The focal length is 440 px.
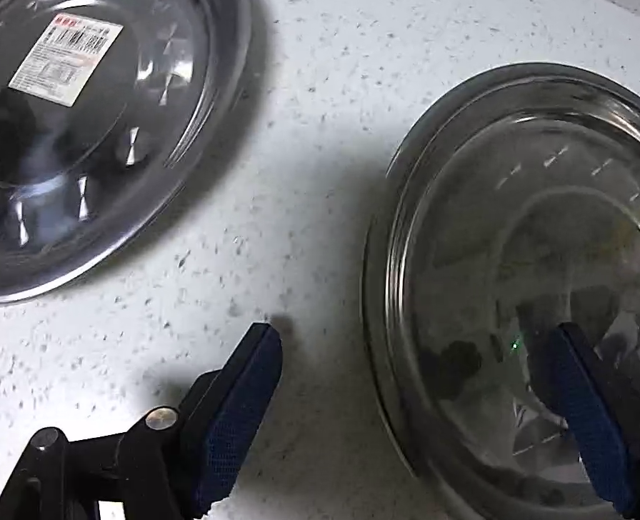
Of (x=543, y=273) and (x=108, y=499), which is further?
(x=543, y=273)

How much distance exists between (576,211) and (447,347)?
0.252ft

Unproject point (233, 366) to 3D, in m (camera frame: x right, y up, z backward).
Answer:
(-0.021, -0.025, -0.101)

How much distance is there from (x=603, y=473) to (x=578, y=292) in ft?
0.30

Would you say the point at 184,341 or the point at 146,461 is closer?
the point at 146,461

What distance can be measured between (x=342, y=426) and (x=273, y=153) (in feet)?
0.31

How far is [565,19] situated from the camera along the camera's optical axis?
193mm

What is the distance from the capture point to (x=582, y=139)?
0.15m

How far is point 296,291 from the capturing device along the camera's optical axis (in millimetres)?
142

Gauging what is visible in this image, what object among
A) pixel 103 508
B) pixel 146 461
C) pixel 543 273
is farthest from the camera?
pixel 543 273

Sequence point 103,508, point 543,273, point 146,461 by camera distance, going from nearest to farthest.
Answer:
1. point 146,461
2. point 103,508
3. point 543,273

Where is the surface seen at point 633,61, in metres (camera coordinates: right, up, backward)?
(0.185, 0.119, -0.195)

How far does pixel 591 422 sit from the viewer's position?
0.250 ft

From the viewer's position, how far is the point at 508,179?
14.6 centimetres

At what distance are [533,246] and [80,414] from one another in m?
0.17

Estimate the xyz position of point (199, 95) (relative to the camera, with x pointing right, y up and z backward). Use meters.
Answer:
(-0.046, 0.059, -0.150)

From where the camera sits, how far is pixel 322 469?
13.0 centimetres

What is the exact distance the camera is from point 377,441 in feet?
0.44

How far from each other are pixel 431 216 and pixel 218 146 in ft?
0.26

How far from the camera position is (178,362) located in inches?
5.22

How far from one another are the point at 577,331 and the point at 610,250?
0.245 ft

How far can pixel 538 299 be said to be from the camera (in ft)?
0.46
